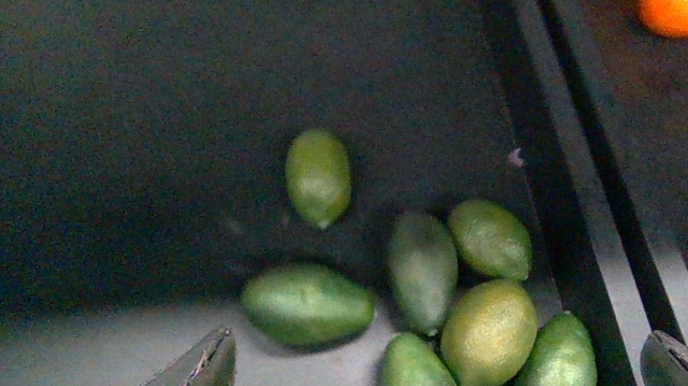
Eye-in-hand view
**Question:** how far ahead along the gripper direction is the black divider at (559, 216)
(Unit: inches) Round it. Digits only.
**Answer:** 11

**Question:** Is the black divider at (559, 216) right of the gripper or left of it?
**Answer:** right

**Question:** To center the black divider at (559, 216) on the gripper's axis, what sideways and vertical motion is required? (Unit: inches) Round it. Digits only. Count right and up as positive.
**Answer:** (5, -5)

